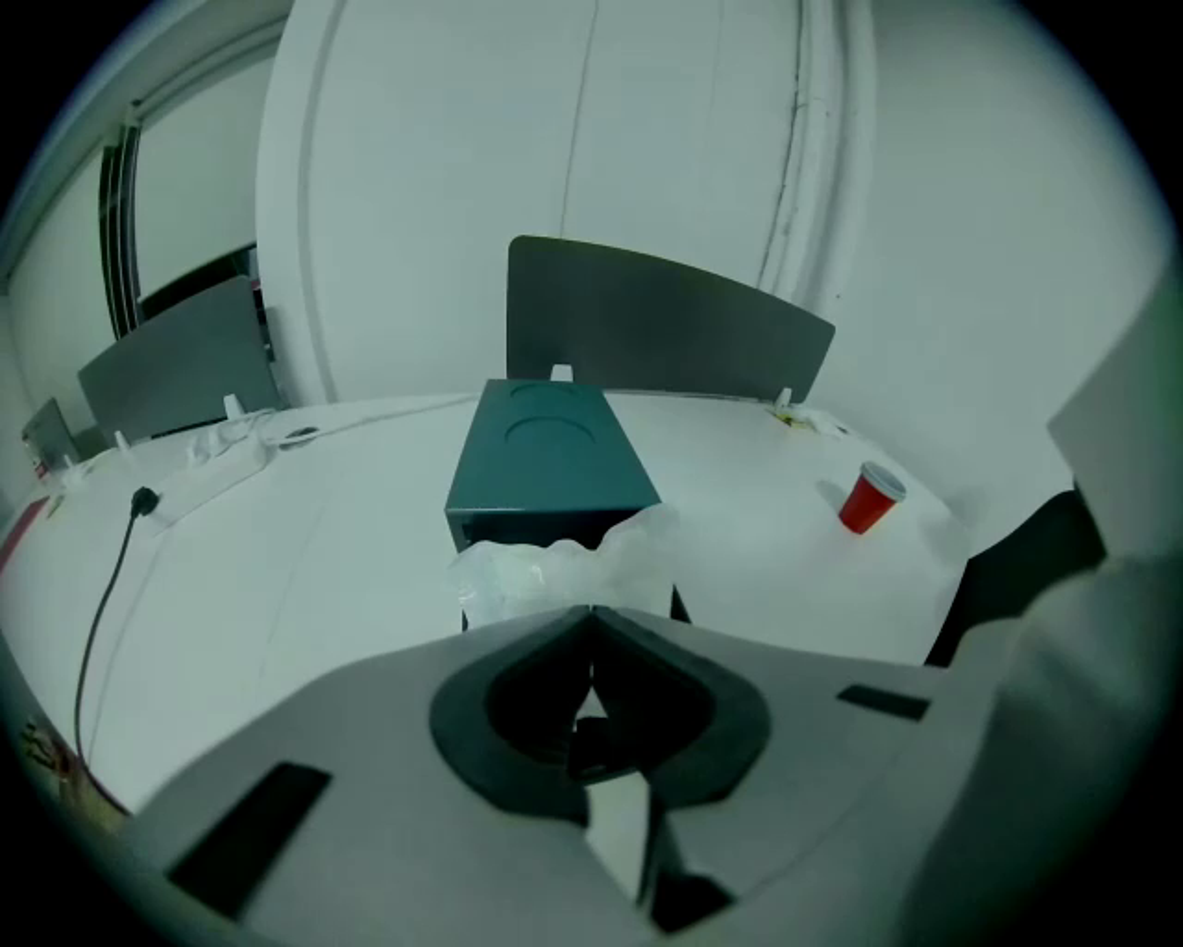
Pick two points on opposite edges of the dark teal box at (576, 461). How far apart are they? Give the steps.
True size ≈ 14.8 cm
Edge pixels: (459, 465), (640, 460)
Size in the image = sqrt((640 - 459)^2 + (465 - 460)^2) = 181 px
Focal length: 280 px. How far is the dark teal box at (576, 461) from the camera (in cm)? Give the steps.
Depth = focal length * true size / size in the image = 280 * 14.8 / 181 = 22.9 cm
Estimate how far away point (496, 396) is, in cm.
30.7
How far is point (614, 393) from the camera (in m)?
0.540
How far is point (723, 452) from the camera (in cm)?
41.9
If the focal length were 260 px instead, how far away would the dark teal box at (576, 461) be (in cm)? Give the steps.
Depth = focal length * true size / size in the image = 260 * 14.8 / 181 = 21.3 cm
